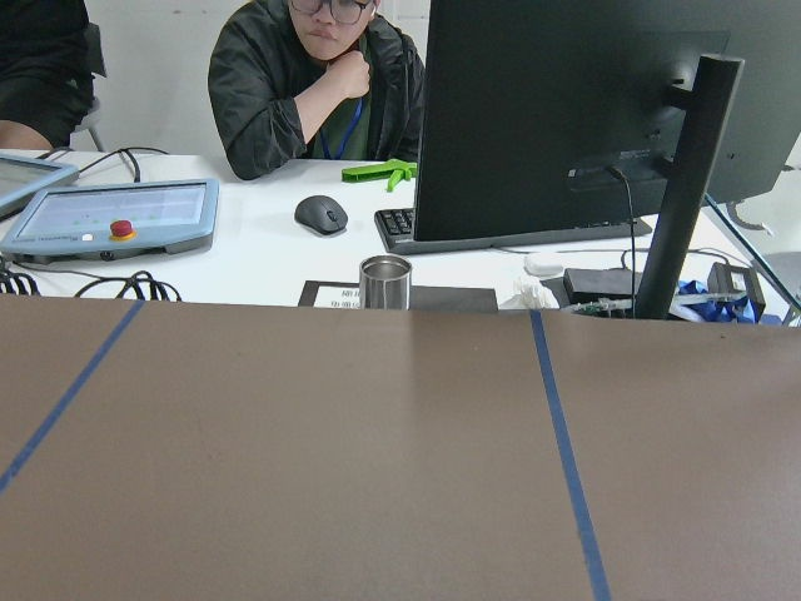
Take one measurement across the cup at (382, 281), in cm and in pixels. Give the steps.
True span ≈ 5.3 cm
Edge pixels: (359, 281), (409, 281)
Span in pixels = 409 − 359 = 50 px
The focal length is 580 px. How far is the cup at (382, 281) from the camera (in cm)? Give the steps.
Distance = focal length × true span ÷ span in pixels = 580 × 5.3 ÷ 50 = 61.5 cm
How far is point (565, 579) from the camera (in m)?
0.354
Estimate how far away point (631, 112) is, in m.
0.612
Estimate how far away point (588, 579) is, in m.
0.354
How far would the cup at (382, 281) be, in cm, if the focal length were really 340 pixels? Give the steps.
Distance = focal length × true span ÷ span in pixels = 340 × 5.3 ÷ 50 = 36.0 cm
